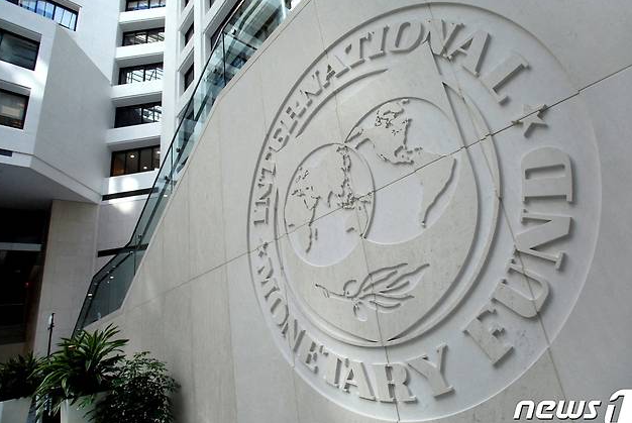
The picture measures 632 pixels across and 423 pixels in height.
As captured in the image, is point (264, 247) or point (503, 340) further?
point (264, 247)

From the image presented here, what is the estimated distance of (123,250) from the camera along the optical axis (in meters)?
7.93

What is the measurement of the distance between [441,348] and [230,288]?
97.0 inches

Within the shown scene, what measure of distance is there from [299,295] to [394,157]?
1.48 m

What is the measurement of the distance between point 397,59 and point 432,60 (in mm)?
325

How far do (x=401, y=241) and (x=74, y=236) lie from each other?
1558 centimetres

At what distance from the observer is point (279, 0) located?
4204 mm

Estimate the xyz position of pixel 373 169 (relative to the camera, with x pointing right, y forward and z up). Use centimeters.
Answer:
(47, 263, 34)

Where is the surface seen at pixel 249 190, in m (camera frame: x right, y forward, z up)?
(-0.76, 3.73, 0.24)

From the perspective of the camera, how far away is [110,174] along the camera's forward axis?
15.3 metres

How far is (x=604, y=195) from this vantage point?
1.58 m

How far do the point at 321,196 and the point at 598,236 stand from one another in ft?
6.46

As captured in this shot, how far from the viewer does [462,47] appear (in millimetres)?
2159

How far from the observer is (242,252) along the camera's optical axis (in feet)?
12.0

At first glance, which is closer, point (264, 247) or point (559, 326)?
point (559, 326)

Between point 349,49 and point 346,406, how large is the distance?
115 inches

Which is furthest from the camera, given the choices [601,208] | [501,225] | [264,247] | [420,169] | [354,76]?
[264,247]

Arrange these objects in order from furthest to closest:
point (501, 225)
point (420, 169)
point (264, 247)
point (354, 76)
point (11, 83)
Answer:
1. point (11, 83)
2. point (264, 247)
3. point (354, 76)
4. point (420, 169)
5. point (501, 225)

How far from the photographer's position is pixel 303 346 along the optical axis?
2797mm

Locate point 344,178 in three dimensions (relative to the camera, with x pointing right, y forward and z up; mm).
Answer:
(253, 2823, 290)

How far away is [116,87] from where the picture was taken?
16.6 meters

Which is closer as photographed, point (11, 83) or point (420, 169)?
point (420, 169)

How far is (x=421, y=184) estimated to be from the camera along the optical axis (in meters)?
2.30
